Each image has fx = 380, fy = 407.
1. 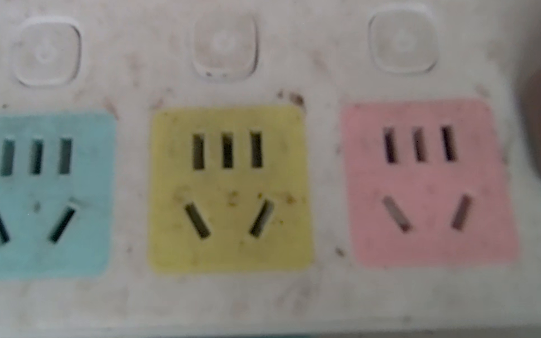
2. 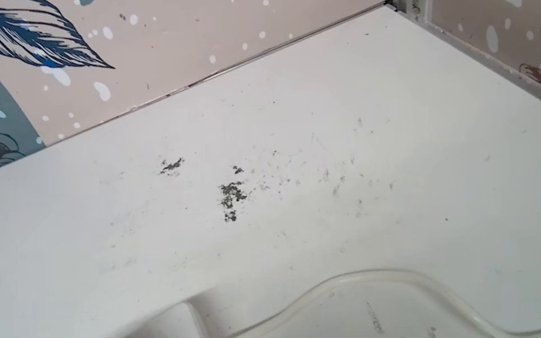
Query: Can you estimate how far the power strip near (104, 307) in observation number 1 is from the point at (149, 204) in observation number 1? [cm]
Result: 2.1 centimetres
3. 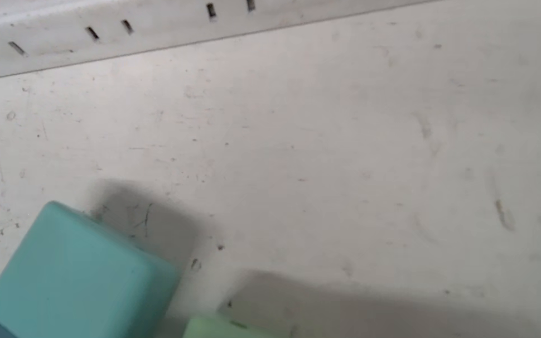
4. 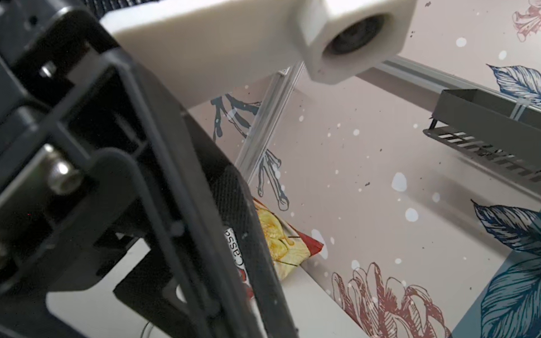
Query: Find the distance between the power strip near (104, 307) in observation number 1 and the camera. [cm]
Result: 7.1 centimetres
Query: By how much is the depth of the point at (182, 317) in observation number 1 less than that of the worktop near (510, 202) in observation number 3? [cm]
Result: 4.2 centimetres
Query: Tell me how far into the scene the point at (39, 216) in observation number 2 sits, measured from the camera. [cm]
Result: 39.3 centimetres
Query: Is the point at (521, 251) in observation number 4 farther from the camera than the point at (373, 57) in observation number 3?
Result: yes
